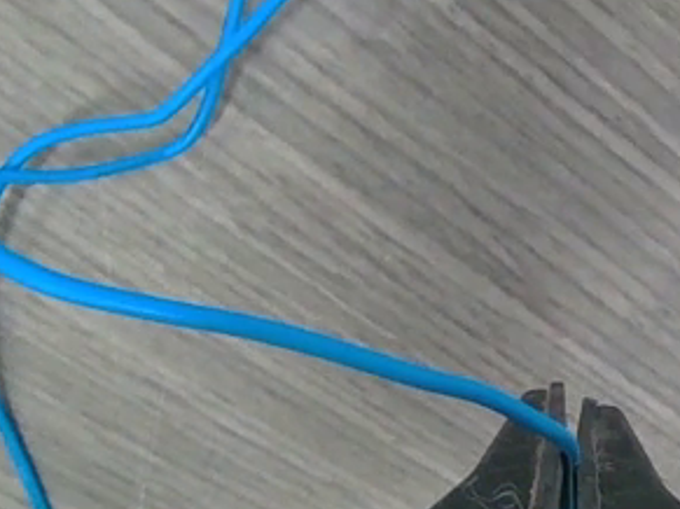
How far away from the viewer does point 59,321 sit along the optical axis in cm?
16.8

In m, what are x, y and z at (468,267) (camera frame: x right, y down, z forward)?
(0.022, 0.002, 0.168)

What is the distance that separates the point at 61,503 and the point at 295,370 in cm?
4.2

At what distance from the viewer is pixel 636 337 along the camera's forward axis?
0.563 ft

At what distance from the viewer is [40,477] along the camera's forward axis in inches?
6.83

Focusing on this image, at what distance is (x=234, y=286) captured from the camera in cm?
16.8

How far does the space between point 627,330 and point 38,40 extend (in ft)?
0.33

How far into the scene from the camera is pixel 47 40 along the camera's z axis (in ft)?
0.52

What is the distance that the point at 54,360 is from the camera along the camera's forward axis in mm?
169

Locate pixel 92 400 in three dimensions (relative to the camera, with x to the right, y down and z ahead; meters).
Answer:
(-0.037, 0.023, 0.171)

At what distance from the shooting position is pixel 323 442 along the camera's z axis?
0.570ft

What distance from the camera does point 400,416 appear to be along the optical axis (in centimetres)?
17.3

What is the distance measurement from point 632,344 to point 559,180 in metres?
0.03

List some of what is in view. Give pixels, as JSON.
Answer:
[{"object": "loose blue cable", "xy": [178, 314]}]

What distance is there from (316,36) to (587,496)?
0.09 metres
